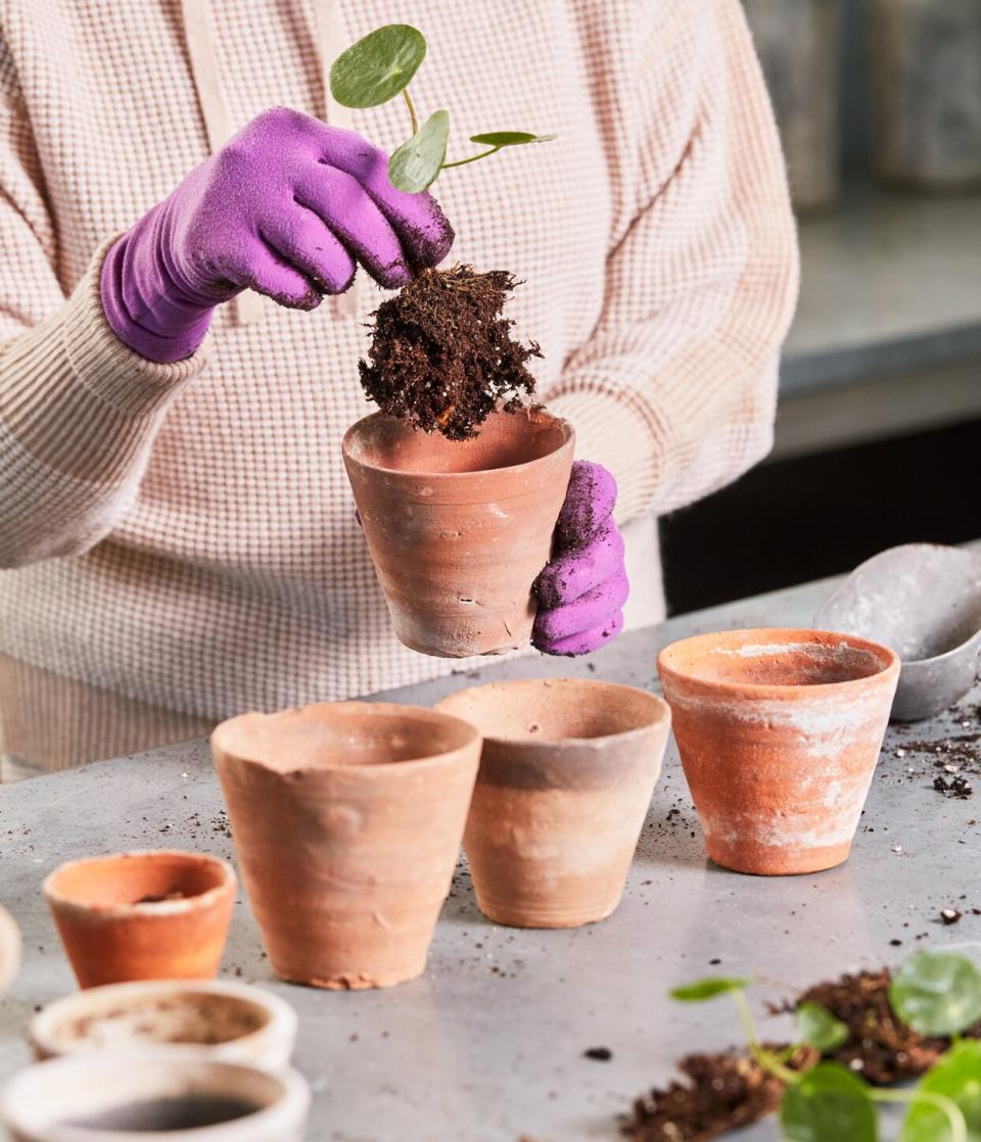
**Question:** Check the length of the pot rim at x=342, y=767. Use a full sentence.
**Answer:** A ruler laid along the pot rim at x=342, y=767 would read about 121mm.

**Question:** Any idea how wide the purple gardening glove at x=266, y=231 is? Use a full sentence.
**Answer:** The real width of the purple gardening glove at x=266, y=231 is roughly 91mm.

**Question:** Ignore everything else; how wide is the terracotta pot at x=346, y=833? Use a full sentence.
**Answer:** The physical width of the terracotta pot at x=346, y=833 comes out to 129mm.

